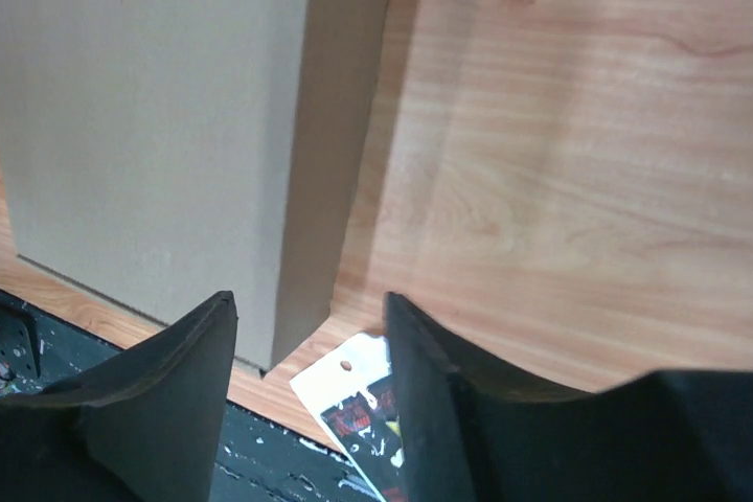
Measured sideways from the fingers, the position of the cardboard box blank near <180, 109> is 4.5 cm left.
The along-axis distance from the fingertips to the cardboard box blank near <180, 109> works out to 7.2 cm.
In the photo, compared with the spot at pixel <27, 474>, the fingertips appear higher.
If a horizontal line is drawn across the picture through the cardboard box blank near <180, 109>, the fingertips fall below it.
